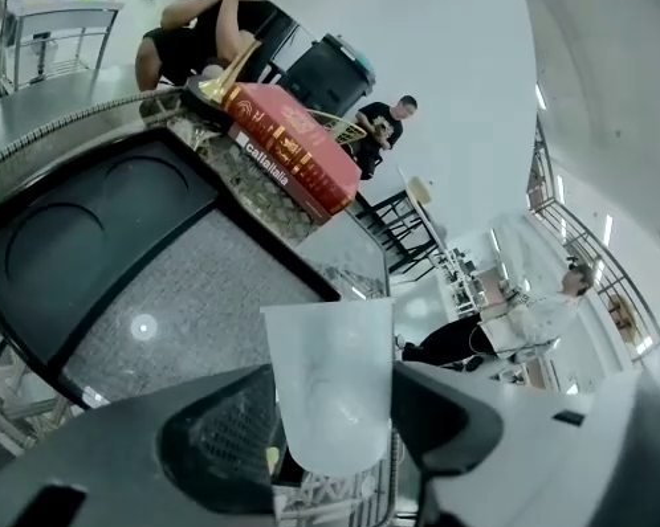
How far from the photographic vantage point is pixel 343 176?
1.161 ft

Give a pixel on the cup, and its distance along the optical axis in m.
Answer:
(328, 342), 0.073 m

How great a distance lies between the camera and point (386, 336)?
76 mm

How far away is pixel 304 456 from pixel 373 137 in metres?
2.288

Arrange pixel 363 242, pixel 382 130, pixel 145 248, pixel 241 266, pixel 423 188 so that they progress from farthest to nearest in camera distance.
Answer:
pixel 382 130
pixel 423 188
pixel 363 242
pixel 241 266
pixel 145 248

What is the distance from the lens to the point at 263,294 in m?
0.211

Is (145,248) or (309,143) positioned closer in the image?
(145,248)

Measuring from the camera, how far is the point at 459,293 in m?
3.420

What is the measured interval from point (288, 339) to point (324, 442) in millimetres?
55

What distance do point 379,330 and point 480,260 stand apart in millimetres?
4207

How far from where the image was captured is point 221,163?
27.5cm

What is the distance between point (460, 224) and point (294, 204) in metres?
3.171

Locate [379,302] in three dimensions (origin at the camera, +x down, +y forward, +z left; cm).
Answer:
(1.5, 7.7, -2.0)

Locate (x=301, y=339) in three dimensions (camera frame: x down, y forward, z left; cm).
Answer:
(3.0, 7.4, 1.1)

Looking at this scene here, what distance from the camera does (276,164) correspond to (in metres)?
0.316

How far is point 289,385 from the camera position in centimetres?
7.4

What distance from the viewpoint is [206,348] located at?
0.469 feet

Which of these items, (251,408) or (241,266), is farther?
(241,266)
